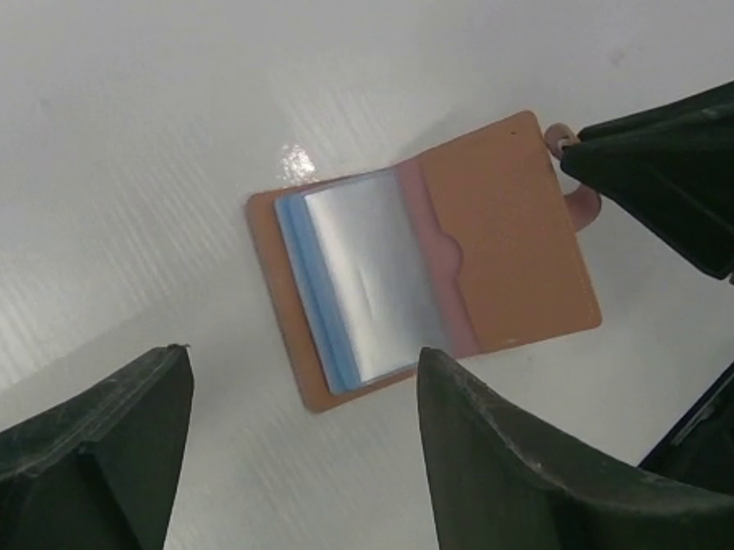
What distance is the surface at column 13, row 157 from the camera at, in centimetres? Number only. 25.4
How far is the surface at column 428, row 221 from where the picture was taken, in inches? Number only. 13.1
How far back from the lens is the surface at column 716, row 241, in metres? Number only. 0.255
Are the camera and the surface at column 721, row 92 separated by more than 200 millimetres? yes
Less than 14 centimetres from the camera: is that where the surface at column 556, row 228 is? no
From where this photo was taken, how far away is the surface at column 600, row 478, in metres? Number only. 0.075
